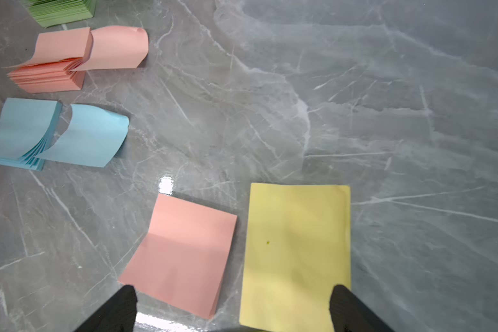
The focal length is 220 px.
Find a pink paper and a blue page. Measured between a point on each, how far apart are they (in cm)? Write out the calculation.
Pink paper: at (174, 269), depth ≈ 17.6 cm
Blue page: at (91, 140), depth ≈ 22.9 cm
Gap in the image plane ≈ 14.7 cm
Depth gap = 22.9 - 17.6 = 5.3 cm
Total distance = √(gap in the image plane² + depth gap²) = √(14.7² + 5.3²) = 15.6 cm
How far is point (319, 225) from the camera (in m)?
0.157
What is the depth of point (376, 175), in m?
0.178
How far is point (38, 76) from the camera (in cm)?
24.2
